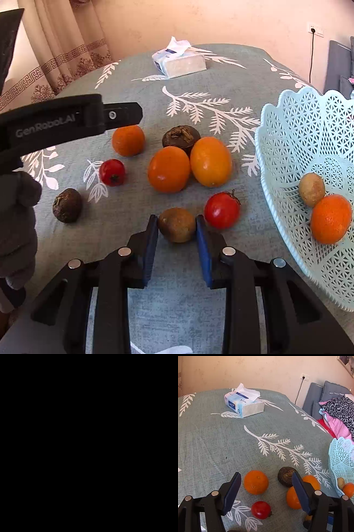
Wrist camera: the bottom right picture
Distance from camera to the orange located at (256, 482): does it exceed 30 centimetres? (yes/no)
No
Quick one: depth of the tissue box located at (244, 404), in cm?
About 26.6 centimetres
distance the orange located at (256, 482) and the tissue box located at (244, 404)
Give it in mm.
About 218 millimetres
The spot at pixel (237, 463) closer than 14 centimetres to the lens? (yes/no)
No
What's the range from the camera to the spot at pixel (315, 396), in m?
About 1.297 metres
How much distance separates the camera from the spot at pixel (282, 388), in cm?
About 115.7 centimetres
